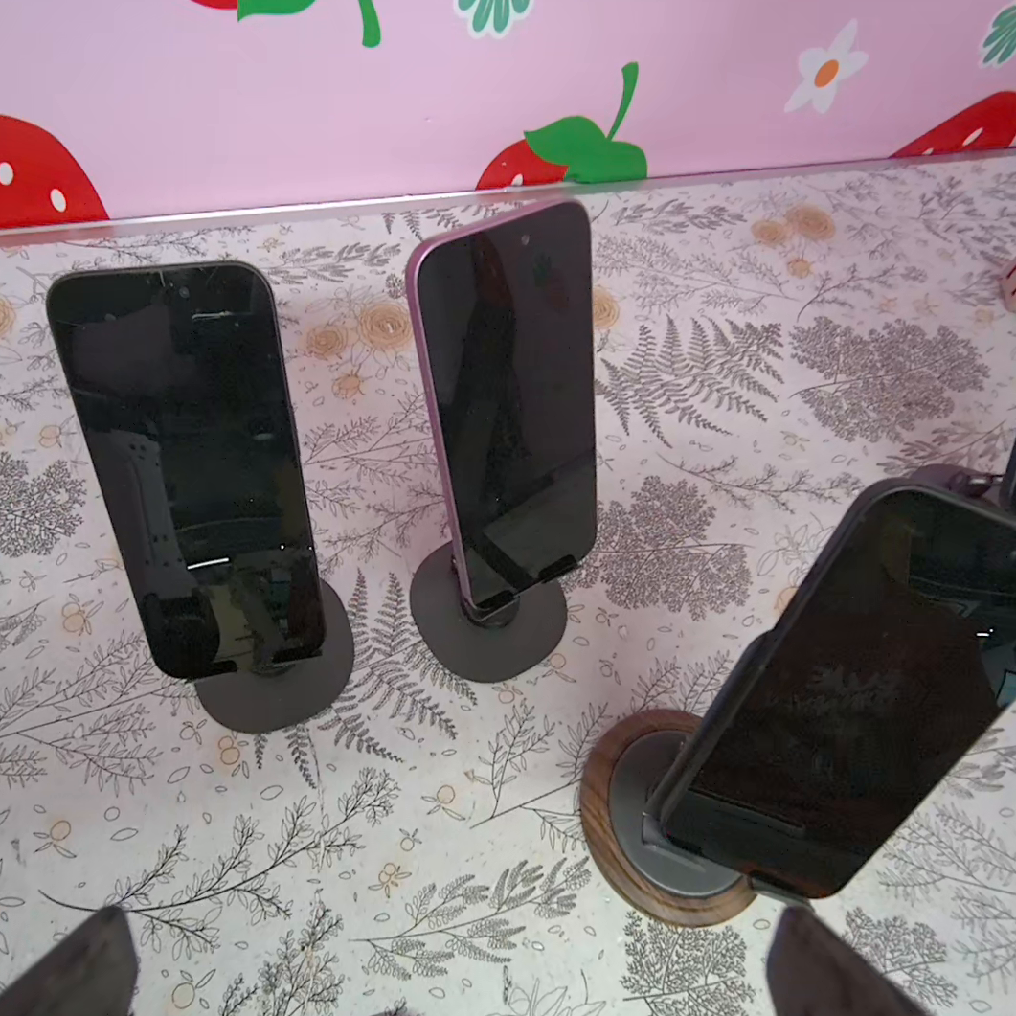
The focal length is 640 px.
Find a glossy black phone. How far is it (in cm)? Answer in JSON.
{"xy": [166, 336], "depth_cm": 21.5}
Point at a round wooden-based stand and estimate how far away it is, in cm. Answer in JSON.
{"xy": [669, 883], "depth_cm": 29.3}
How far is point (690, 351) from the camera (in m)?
0.449
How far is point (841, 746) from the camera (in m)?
0.217
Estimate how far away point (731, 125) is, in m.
0.538
